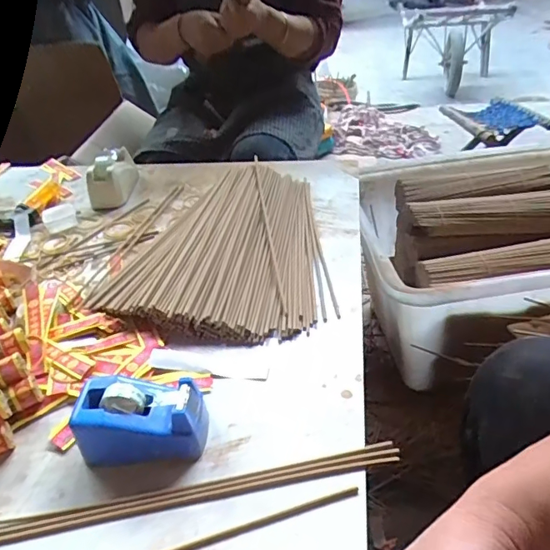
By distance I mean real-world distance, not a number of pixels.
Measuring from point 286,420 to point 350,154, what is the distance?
1.56 metres

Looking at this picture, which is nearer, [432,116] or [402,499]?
[402,499]

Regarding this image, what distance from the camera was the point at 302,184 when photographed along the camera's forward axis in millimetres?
742

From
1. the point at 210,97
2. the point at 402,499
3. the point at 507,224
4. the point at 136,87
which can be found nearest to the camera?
the point at 402,499

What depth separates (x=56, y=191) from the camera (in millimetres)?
791

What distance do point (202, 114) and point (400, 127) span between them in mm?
1089

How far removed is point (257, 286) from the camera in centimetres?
54.0

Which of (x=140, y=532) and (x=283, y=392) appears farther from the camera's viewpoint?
(x=283, y=392)

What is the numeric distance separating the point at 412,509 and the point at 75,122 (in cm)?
107.7

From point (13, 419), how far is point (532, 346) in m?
0.48

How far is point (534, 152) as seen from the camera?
1.01 m

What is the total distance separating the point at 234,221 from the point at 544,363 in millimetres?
384

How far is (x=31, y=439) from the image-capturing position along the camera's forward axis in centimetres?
42.4

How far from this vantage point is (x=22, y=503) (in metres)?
0.38

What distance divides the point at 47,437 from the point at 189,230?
29.1cm

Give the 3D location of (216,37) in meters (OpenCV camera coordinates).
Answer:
(-0.109, -0.443, 0.907)

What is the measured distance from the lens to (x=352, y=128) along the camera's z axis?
193.4cm

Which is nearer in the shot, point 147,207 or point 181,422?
point 181,422

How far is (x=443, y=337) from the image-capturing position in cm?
79.5

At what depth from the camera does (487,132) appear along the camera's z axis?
1471mm

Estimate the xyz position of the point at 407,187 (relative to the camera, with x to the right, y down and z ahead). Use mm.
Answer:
(269, -178, 984)

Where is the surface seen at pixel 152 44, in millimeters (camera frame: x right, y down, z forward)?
(-272, -514, 1085)

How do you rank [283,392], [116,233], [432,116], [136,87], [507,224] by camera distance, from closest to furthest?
[283,392] < [116,233] < [507,224] < [136,87] < [432,116]
